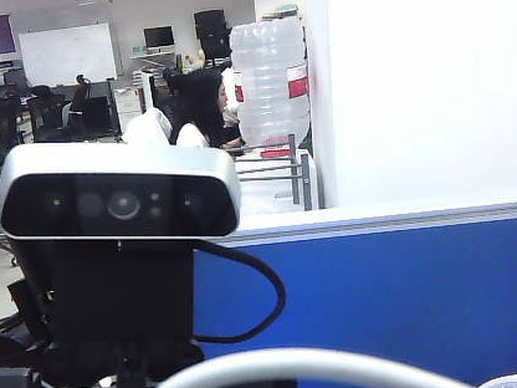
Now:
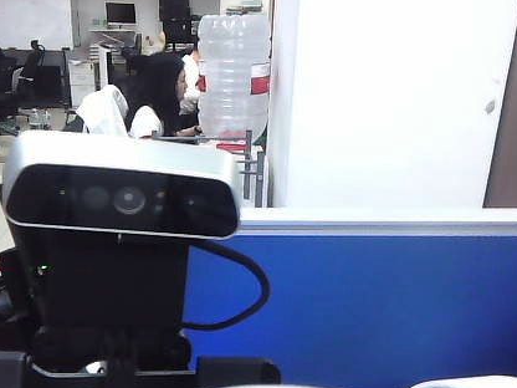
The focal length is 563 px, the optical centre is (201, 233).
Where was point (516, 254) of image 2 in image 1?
out of view
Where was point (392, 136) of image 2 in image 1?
[441, 122]
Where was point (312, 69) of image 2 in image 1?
[348, 64]
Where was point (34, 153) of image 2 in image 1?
moved
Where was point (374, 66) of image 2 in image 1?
[413, 52]
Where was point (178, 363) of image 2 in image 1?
moved
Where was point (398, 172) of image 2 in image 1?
[452, 158]
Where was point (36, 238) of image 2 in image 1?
moved
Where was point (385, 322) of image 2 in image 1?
[441, 319]
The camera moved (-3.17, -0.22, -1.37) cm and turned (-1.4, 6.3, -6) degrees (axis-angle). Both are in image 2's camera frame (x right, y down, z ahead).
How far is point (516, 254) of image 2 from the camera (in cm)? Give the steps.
Match in image 1: out of view, so can't triangulate
Estimated depth ≈ 61.3 cm
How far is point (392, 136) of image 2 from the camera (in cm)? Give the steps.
Match in image 1: (441, 122)
Lens distortion: small
Without the rotation = (441, 122) rotated by (1.4, -6.3, 6) degrees = (382, 134)
Shift in x = 382 - 392 = -10 px
Pixels from centre = 382 - 201 = 181 px
Depth = (focal length · move right - pixels from centre · move ahead) / shift = (563 · (-3.17) - 181 · (-1.37)) / (-10) = (-1784.71 - (-247.97)) / (-10) = -1536.74 / (-10) = 153.7 cm
